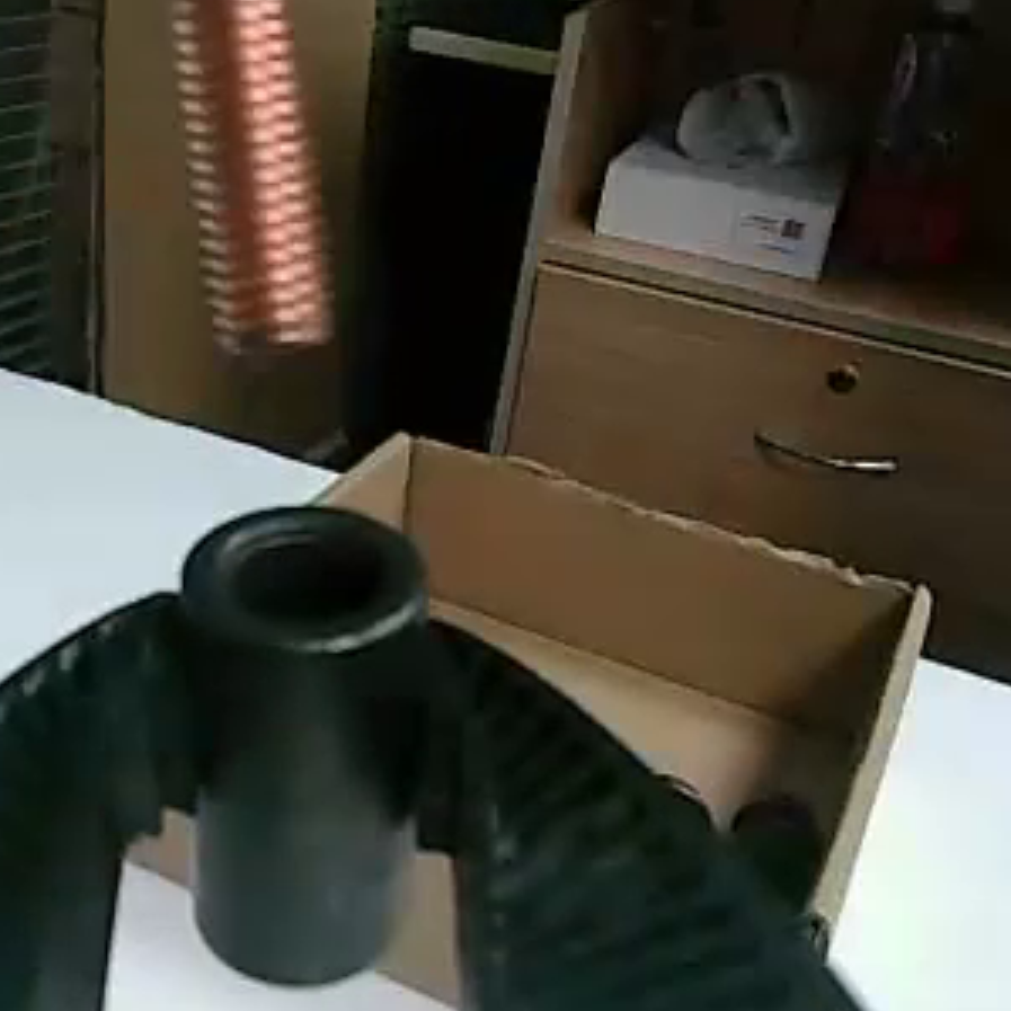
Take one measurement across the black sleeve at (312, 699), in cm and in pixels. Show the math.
Physical size ≈ 4.4 cm
Edges: (306, 508), (323, 984)
Size in pixels = sqrt((323 - 306)^2 + (984 - 508)^2) = 476 px
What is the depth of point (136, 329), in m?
1.358
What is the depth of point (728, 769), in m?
0.402
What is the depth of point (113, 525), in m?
0.494
